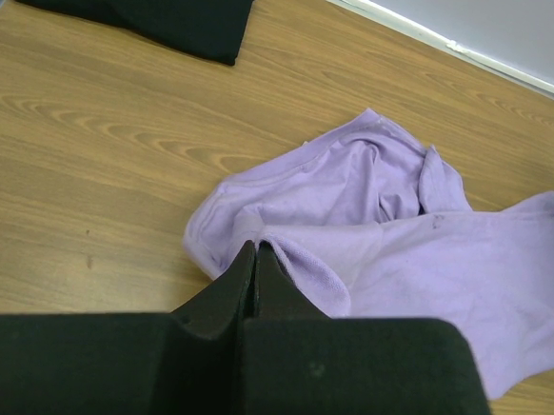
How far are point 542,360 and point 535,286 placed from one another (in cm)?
8.0

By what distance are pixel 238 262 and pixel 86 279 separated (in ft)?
0.789

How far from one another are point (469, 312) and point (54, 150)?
43.6 cm

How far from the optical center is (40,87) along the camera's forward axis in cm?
35.2

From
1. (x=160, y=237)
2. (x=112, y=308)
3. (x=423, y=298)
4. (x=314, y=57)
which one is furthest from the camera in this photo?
(x=314, y=57)

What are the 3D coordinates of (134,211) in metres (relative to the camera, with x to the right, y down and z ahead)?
(-0.130, 0.004, 0.337)

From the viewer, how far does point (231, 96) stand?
1.375 ft

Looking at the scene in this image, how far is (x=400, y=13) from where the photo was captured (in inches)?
22.78

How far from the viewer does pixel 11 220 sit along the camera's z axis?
0.303 m

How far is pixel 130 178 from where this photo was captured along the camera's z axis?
1.141 ft

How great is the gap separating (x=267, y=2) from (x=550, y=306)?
1.685 feet

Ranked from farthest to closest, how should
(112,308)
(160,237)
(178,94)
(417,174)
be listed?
(417,174) → (178,94) → (160,237) → (112,308)

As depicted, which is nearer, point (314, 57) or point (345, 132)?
point (345, 132)

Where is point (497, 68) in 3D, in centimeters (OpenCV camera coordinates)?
(36.3, -23.0, 61.1)

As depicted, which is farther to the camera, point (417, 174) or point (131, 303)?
point (417, 174)

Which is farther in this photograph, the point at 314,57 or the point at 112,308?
the point at 314,57

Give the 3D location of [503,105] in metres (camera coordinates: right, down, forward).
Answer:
(0.352, -0.159, 0.577)

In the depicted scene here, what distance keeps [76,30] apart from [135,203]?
0.676 ft

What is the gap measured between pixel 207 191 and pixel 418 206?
22.7 centimetres

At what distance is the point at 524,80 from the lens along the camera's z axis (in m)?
0.621

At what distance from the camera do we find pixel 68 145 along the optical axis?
340 millimetres

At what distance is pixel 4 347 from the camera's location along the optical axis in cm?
3.2

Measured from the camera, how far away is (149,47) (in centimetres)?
40.9
